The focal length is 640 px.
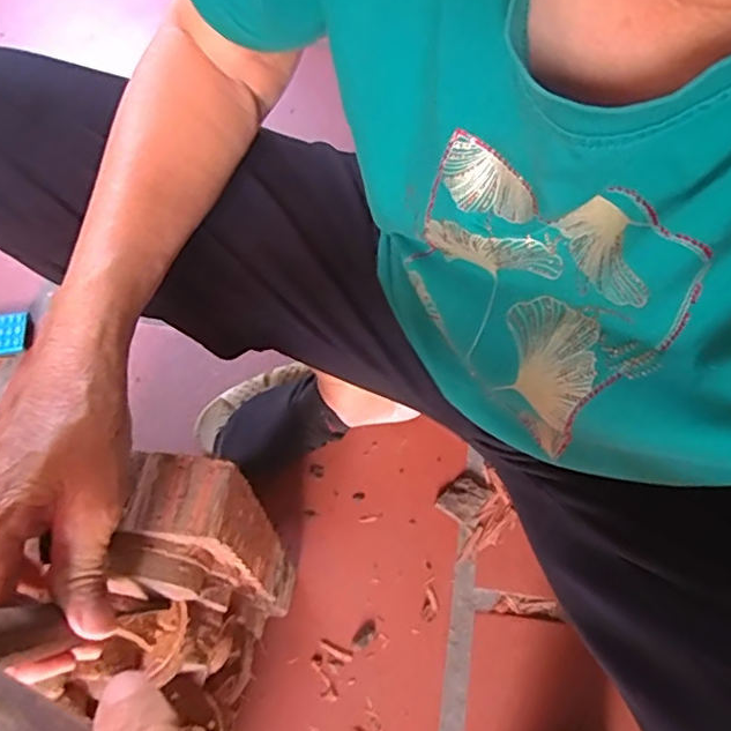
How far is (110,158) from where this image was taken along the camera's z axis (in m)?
0.358

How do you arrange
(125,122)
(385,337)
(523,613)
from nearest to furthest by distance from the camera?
(125,122), (385,337), (523,613)

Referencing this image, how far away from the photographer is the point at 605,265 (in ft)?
0.820

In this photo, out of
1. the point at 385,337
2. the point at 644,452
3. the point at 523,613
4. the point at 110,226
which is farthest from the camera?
the point at 523,613

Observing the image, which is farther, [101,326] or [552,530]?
[552,530]

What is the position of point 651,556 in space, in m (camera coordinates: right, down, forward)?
(0.144, 0.095, 0.316)

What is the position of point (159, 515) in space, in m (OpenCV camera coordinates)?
(-0.105, 0.077, 0.340)

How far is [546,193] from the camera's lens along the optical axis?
0.722 ft

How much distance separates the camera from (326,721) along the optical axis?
1.787 feet

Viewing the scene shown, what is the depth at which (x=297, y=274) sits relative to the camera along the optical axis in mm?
444

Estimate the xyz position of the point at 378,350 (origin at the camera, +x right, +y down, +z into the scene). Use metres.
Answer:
(0.010, -0.011, 0.456)

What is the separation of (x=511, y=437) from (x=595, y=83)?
196 millimetres

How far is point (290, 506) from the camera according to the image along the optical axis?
636 millimetres

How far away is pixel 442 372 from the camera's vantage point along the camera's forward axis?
375 millimetres

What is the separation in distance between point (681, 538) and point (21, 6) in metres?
1.273

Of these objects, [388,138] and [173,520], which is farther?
[173,520]

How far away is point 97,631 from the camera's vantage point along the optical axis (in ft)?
0.888

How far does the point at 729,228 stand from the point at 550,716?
1.596 ft

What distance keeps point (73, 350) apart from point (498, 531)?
1.432 ft

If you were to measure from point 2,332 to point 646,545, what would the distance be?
2.262 feet

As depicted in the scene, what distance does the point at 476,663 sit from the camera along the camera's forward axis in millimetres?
562

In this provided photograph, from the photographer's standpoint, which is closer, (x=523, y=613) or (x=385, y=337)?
(x=385, y=337)

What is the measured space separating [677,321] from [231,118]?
27.2 cm
